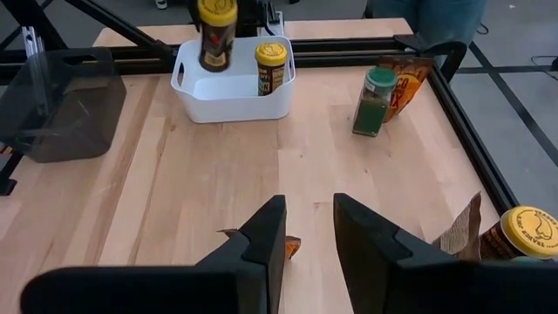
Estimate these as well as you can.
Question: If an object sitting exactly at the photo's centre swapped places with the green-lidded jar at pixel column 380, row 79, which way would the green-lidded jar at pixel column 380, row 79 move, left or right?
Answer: Left

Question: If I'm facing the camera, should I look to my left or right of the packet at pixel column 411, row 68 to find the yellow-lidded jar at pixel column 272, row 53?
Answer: Right

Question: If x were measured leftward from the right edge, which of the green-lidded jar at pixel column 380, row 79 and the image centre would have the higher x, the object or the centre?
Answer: The centre

